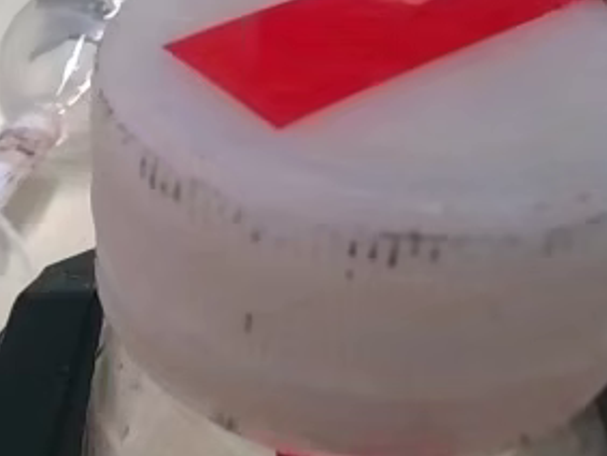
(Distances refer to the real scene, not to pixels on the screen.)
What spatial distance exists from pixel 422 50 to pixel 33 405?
4.0 centimetres

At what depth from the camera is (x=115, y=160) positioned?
0.06 m

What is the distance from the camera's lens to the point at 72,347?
0.07m

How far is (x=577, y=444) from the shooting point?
0.225ft

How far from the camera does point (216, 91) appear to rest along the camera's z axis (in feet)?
0.19

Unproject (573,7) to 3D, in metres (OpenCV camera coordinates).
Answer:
(0.021, -0.017, 0.067)

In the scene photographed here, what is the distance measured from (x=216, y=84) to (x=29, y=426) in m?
0.03

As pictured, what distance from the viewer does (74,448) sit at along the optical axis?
0.206 feet

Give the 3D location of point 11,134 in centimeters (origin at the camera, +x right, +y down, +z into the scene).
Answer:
(-10.9, -3.5, 31.1)

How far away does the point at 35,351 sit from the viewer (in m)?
0.07

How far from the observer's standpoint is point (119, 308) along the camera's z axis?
2.42 inches

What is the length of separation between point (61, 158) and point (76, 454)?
319 mm

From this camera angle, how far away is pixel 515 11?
6.5 cm

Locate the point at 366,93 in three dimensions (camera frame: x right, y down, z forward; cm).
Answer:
(0.4, -0.9, 5.8)

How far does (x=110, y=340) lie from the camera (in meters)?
0.07

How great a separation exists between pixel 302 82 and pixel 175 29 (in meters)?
0.01
